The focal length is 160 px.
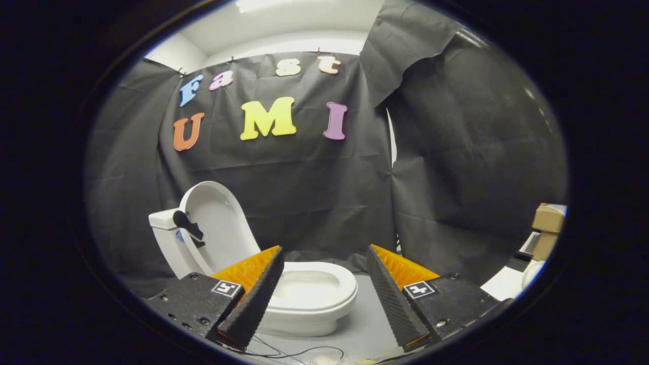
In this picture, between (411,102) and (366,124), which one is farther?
(366,124)

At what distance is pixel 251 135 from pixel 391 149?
36.21 inches

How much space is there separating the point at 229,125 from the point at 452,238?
1445 millimetres

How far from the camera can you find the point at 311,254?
44.08 inches

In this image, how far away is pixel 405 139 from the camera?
2.591 feet

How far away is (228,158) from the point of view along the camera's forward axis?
3.075ft

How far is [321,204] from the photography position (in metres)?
1.095

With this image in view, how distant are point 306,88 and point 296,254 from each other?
140.7 cm

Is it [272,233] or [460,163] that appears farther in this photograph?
[272,233]

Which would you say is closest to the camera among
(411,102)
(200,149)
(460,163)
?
(460,163)

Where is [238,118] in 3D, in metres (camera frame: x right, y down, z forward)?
(-0.621, -0.522, 0.904)

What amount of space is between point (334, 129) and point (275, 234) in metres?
0.931

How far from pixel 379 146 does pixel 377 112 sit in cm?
28.3

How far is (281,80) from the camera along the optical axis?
934 mm

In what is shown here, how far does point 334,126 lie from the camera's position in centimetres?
102.6

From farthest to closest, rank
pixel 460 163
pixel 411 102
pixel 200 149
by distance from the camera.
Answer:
pixel 200 149 > pixel 411 102 > pixel 460 163

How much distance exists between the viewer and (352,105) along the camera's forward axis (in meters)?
1.035

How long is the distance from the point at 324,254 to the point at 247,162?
0.929m

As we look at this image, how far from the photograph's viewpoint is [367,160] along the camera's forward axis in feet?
3.436

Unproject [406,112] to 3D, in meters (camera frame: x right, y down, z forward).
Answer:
(0.400, -0.424, 0.693)

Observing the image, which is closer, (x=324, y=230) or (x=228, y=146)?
(x=228, y=146)

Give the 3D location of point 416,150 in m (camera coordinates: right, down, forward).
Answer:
(0.436, -0.194, 0.717)

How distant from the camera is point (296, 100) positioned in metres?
0.965
